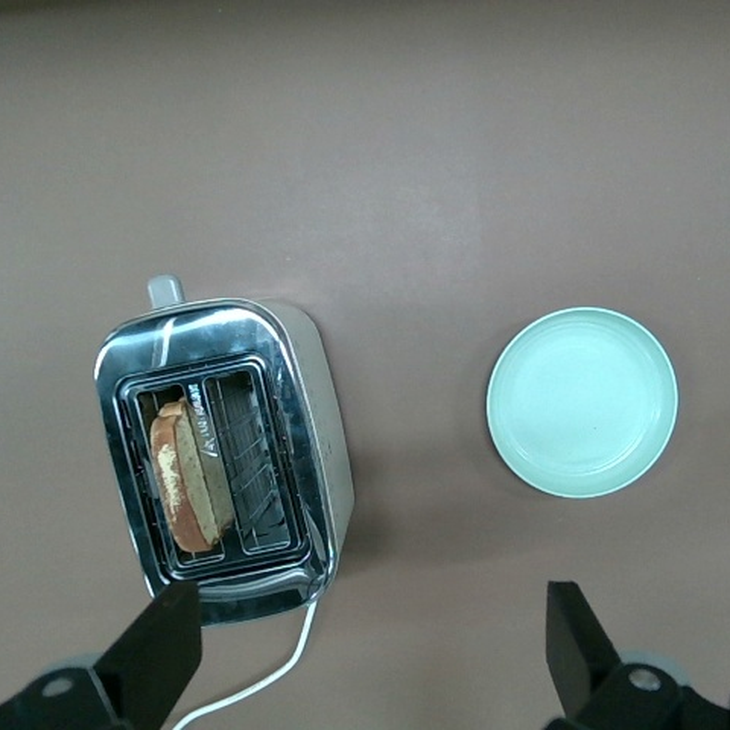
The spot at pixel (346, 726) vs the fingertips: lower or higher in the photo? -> lower
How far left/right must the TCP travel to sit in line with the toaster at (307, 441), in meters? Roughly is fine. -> 0.07 to the left
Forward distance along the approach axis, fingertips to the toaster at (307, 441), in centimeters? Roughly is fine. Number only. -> 28
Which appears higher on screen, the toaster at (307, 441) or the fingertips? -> the toaster at (307, 441)
